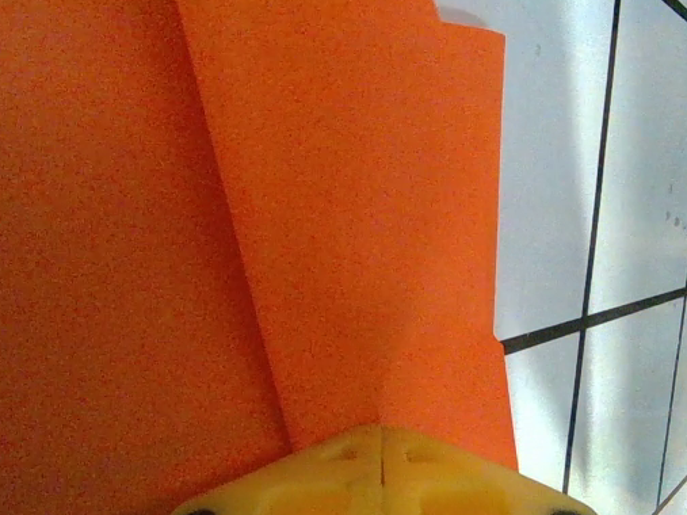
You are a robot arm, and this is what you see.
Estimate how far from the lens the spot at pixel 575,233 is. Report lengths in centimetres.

14.1 cm.

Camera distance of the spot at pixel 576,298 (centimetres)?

14.7 cm.

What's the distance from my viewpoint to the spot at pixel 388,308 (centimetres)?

8.9 cm.

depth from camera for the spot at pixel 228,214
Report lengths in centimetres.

7.1 cm.

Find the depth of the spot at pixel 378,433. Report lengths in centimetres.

8.6 cm.

